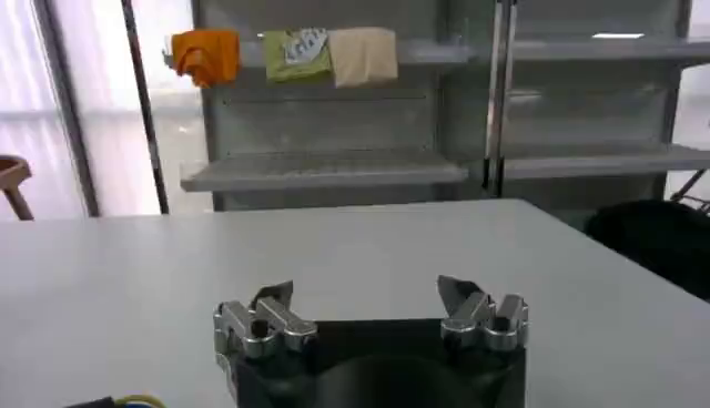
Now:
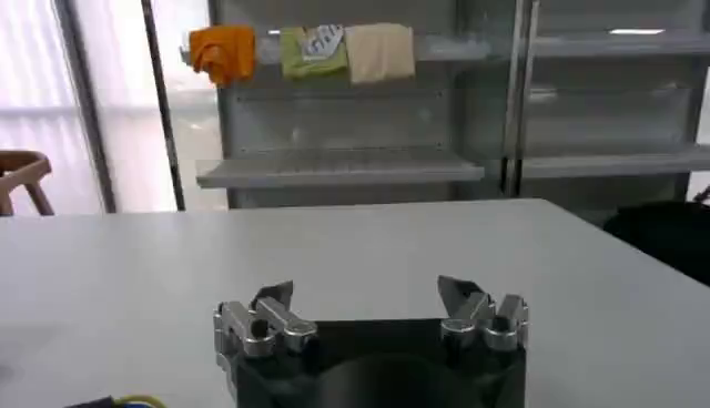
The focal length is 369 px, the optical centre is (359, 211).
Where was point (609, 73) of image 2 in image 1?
[588, 76]
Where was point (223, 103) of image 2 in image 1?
[208, 106]
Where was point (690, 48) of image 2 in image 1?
[663, 52]
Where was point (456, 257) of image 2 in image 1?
[433, 258]
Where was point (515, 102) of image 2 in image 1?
[496, 104]
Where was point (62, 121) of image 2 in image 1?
[43, 124]
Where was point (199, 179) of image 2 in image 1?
[183, 182]
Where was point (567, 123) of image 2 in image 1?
[549, 125]
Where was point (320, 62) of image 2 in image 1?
[303, 66]
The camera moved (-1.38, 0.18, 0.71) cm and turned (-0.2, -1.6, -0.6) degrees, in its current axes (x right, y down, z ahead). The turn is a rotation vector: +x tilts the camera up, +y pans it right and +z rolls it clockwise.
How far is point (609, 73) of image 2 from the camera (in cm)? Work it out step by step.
In image 1: (588, 76)
Lens distortion: small
Corrected for the turn = (588, 76) rotated by (0.2, 1.6, 0.6) degrees = (604, 75)
Shift in x = 604 − 609 = -5 px, too small to triangulate
Estimated depth ≈ 142.2 cm
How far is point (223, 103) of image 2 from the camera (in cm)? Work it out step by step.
In image 1: (208, 106)
Lens distortion: small
Corrected for the turn = (208, 106) rotated by (0.2, 1.6, 0.6) degrees = (221, 104)
Shift in x = 221 − 223 = -2 px, too small to triangulate
Estimated depth ≈ 144.1 cm
